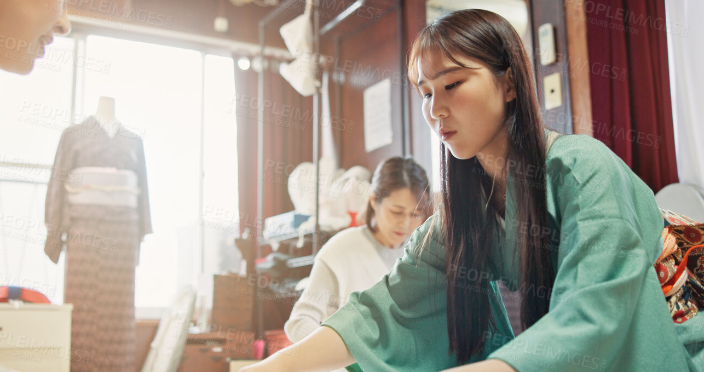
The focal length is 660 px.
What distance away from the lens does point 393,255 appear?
2758 mm

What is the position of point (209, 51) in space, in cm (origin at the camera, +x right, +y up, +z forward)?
(-105, 99, 486)

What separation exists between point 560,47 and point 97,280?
108 inches

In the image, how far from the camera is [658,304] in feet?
3.09

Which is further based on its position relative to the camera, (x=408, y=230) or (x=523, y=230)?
(x=408, y=230)

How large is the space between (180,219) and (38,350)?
1726 mm

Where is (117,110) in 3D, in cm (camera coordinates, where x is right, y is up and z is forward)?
(-159, 51, 444)

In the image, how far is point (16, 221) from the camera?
338cm

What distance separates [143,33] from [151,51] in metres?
0.15

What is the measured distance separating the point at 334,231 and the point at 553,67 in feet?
4.77

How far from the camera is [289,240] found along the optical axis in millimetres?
4025

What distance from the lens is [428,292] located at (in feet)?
4.00

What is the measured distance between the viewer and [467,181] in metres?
1.26

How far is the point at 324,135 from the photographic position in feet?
15.3

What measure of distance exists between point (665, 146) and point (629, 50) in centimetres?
41

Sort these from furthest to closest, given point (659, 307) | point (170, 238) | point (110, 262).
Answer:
point (170, 238) → point (110, 262) → point (659, 307)

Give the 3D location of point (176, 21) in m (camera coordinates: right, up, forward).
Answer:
(-1.24, 1.16, 4.66)

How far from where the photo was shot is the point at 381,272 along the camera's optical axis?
2.64 meters

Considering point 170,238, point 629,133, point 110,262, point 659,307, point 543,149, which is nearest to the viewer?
point 659,307

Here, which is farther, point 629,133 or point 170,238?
point 170,238

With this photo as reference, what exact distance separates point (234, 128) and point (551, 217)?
13.1 feet

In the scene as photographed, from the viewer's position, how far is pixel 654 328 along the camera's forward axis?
0.93 m

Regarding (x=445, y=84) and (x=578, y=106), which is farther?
(x=578, y=106)
